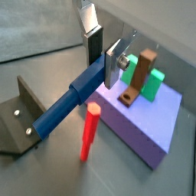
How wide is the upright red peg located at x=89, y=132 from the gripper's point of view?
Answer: I'd estimate 1.9 centimeters.
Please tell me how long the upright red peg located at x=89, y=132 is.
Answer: Around 10.3 centimeters, longest side.
